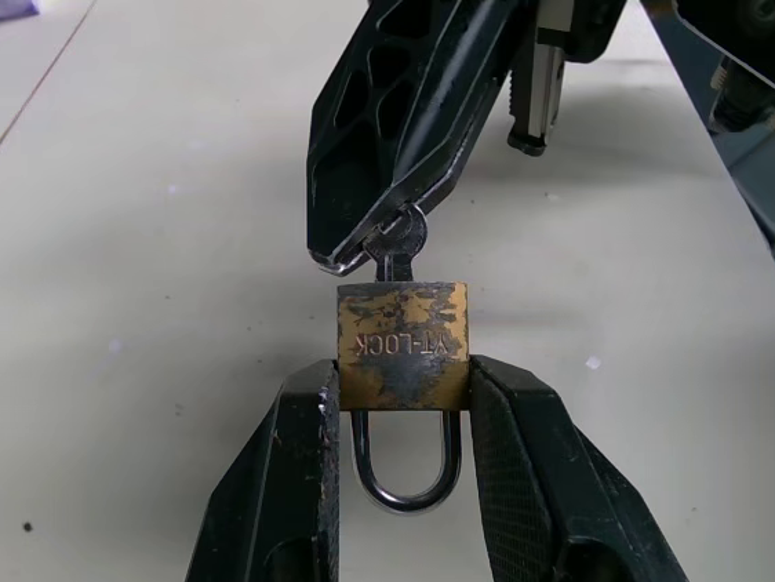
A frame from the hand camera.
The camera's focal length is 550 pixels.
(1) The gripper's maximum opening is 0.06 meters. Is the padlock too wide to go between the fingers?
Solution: no
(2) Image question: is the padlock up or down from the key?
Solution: down
